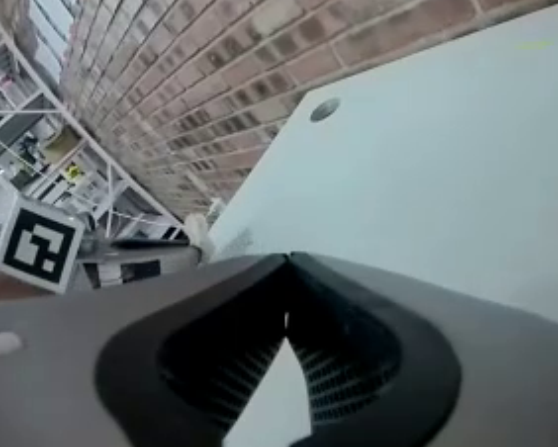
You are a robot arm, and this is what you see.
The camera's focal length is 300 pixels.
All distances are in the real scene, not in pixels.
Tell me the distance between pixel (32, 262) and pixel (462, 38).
About 55 cm.
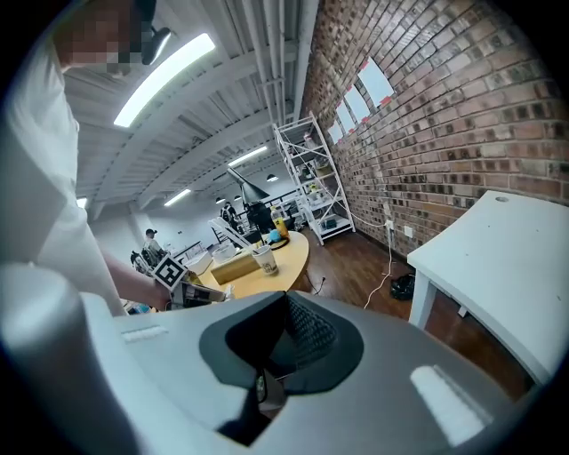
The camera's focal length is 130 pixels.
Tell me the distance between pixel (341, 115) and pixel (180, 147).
About 347 cm.
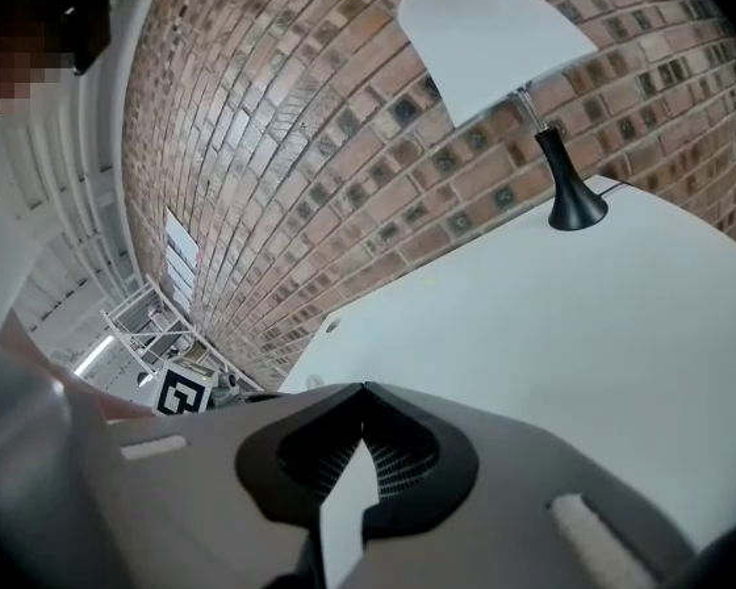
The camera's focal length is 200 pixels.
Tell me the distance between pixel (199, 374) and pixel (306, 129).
About 48 cm.
